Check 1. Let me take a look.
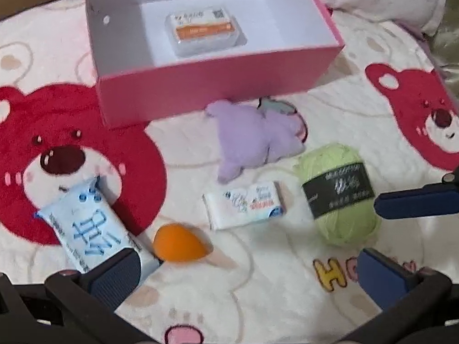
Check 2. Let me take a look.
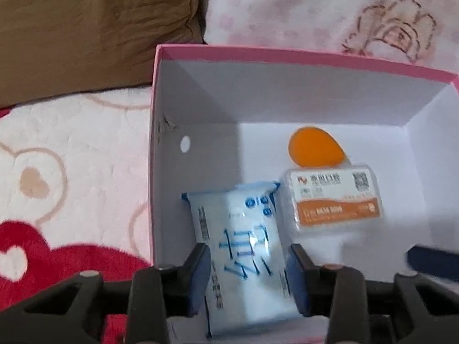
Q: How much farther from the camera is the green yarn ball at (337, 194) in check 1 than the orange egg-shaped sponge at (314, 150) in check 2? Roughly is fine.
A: 2 inches
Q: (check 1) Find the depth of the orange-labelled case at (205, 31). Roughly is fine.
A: 17 inches
